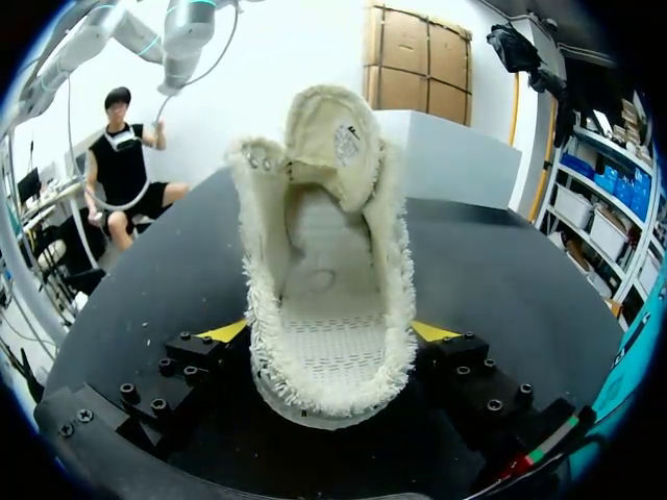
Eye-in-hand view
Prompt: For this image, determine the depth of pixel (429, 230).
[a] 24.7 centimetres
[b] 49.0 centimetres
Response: a

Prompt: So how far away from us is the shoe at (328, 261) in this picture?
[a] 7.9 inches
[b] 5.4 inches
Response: b

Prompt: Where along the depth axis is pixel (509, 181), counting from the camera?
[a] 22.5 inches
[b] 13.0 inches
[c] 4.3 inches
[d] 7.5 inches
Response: b

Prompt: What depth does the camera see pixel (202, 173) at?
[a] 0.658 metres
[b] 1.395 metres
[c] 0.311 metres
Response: b

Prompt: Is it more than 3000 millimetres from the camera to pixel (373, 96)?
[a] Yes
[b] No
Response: b

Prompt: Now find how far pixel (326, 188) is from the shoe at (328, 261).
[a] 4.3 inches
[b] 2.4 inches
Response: b

